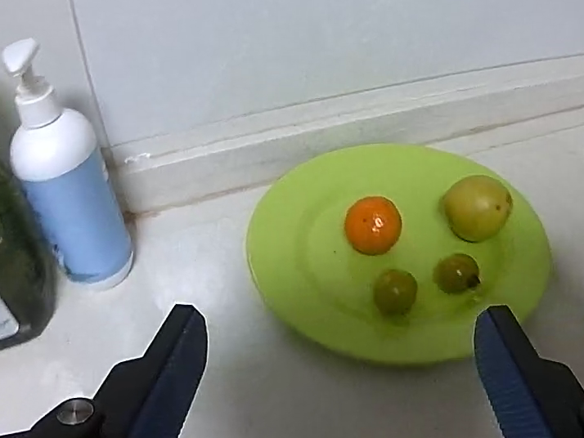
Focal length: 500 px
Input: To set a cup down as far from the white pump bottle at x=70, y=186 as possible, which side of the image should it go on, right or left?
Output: Right
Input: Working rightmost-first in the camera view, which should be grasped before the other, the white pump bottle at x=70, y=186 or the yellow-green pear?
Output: The yellow-green pear
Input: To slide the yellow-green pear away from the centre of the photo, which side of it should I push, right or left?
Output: Left
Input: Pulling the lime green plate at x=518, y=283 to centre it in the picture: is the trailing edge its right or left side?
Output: Right
